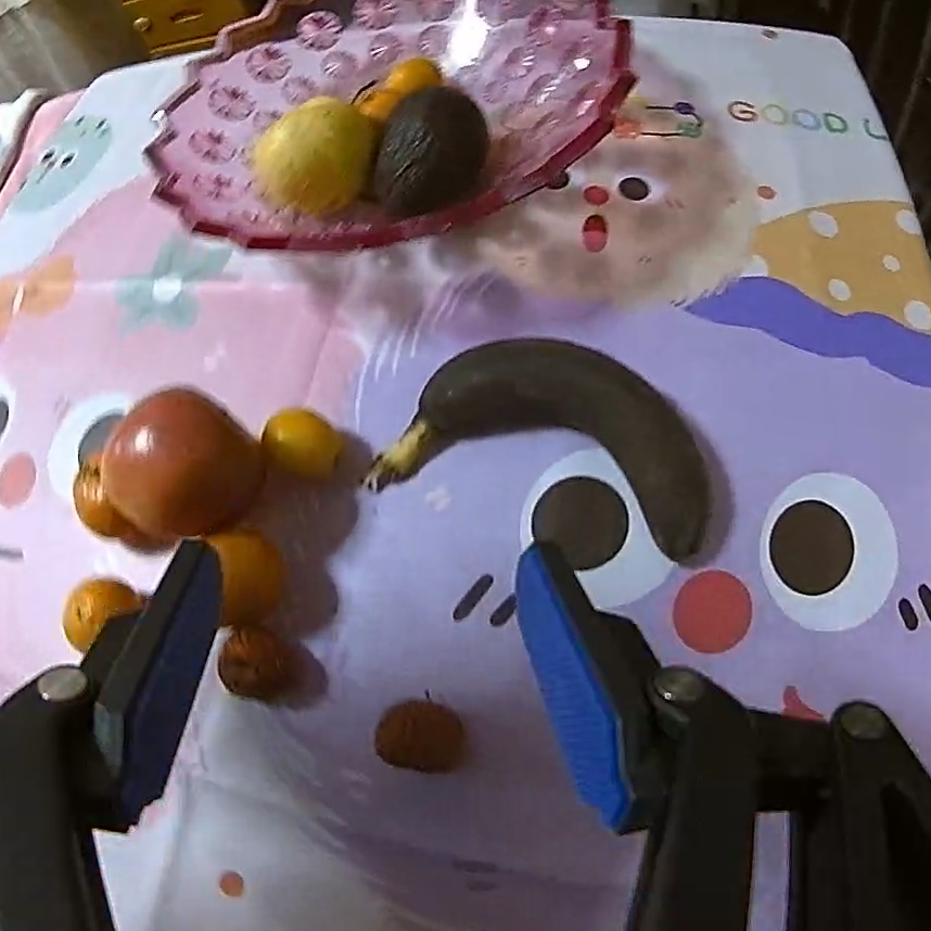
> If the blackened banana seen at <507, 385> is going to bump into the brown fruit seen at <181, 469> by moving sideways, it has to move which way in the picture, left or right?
Left.
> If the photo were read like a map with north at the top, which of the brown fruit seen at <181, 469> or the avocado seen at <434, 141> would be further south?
The brown fruit.
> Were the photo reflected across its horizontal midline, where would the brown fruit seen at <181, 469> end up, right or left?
Left.
